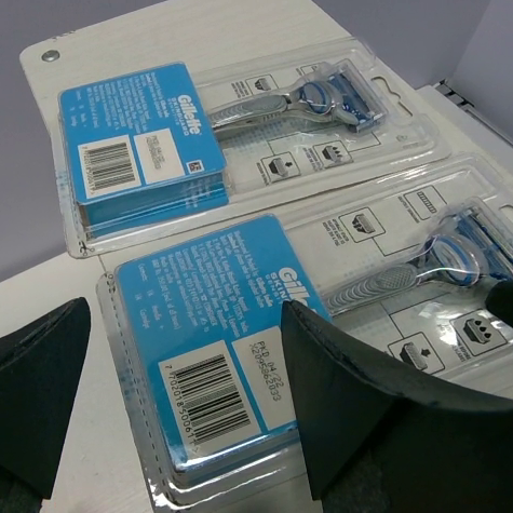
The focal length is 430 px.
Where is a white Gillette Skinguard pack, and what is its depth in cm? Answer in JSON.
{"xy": [165, 150], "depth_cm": 19.8}
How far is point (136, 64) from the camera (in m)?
0.264
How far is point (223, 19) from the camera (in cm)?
28.1
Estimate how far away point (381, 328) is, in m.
0.171
